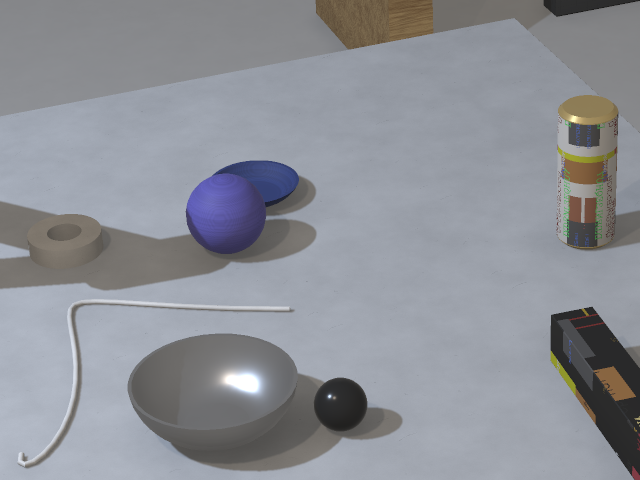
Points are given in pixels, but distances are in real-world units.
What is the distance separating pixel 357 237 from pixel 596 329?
314 mm

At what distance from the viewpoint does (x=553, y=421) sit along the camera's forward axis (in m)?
1.598

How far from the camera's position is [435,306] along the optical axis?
1.754m

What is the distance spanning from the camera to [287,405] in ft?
5.152

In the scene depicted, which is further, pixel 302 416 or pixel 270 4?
pixel 270 4

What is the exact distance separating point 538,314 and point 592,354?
0.478 ft

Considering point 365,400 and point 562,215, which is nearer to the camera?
point 365,400

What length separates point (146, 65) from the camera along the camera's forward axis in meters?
3.814

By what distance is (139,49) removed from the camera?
3.879m

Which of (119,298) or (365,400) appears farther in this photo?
(119,298)

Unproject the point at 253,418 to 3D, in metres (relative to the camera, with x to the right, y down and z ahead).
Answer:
(-0.051, 0.137, 1.544)

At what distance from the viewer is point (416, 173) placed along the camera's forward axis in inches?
77.42

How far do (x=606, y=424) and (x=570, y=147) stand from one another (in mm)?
308

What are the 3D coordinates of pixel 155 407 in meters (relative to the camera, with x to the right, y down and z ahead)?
(-0.132, 0.135, 1.616)

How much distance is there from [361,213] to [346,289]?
0.449 ft

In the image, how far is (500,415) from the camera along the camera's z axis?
160.8cm

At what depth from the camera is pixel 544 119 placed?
2.053 meters

